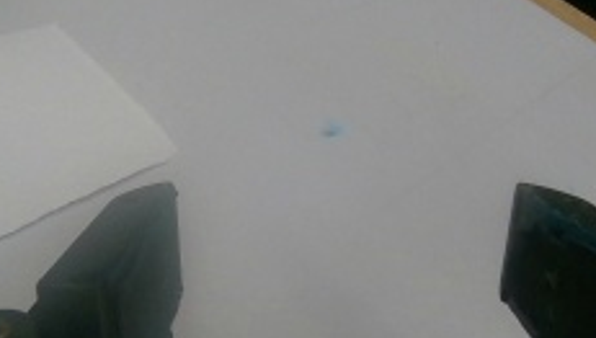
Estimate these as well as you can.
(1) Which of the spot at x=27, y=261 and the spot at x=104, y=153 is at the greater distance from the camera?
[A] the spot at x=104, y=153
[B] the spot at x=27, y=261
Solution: A
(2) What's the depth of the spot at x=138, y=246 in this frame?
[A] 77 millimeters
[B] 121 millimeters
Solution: A
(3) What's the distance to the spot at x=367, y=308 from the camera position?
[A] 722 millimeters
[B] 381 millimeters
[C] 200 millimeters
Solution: C
